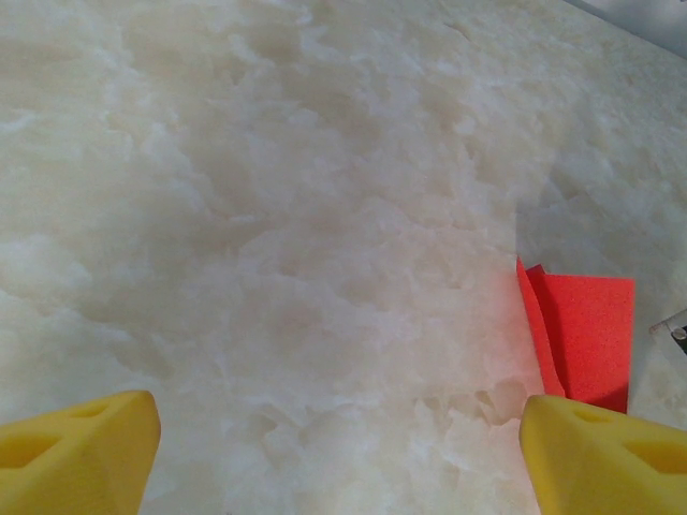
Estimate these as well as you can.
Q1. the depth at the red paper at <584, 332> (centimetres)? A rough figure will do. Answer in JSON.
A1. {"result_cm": 25}

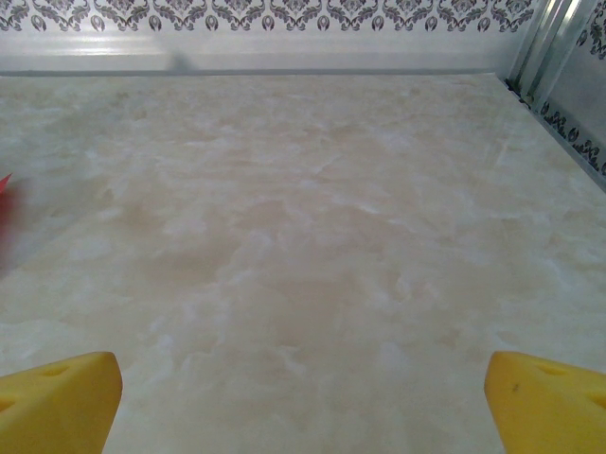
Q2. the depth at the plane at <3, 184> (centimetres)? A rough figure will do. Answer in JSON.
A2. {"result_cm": 25}

